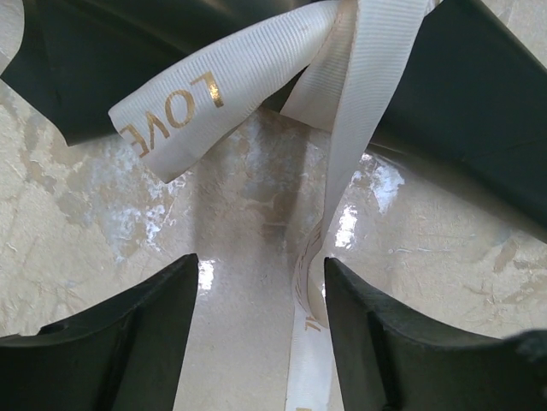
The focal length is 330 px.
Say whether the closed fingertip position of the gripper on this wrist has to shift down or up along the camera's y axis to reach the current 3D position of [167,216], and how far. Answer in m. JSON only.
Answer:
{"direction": "up", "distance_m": 0.020}

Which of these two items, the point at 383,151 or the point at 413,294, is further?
the point at 413,294

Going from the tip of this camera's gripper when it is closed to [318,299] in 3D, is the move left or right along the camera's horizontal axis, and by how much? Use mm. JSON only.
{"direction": "right", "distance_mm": 29}

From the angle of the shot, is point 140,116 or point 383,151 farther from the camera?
point 383,151

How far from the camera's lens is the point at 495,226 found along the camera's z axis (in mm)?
171

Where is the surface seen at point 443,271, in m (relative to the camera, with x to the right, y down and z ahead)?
(0.088, 0.033, 0.177)

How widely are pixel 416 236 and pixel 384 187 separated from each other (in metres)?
0.032

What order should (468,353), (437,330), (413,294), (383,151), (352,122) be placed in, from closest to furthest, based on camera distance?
(468,353)
(437,330)
(352,122)
(383,151)
(413,294)

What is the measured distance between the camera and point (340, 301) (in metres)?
0.115

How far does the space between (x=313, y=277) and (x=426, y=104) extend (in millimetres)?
103

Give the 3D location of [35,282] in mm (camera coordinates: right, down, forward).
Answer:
(-131, 40, 177)

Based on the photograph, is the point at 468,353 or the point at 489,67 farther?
the point at 489,67

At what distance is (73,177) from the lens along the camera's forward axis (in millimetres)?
163

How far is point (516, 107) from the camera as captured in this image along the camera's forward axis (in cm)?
11.3

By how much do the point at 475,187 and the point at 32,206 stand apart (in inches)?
8.02

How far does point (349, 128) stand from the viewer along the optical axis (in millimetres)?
98

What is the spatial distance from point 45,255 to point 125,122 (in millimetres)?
123

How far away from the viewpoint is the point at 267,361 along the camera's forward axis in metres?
0.189

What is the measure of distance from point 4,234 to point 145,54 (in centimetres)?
13.3

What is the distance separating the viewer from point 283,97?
0.354 feet

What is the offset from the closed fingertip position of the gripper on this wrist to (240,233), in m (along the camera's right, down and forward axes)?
(-0.011, -0.012, 0.022)

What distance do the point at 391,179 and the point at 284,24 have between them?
103mm

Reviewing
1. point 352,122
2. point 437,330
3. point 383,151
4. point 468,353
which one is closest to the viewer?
point 468,353

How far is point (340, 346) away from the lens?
11.6 cm

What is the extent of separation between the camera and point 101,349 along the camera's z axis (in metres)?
0.066

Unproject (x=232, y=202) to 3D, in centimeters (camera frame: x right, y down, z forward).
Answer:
(-2.3, -0.3, 16.6)

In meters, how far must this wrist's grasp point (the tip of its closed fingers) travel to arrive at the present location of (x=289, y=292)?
0.039
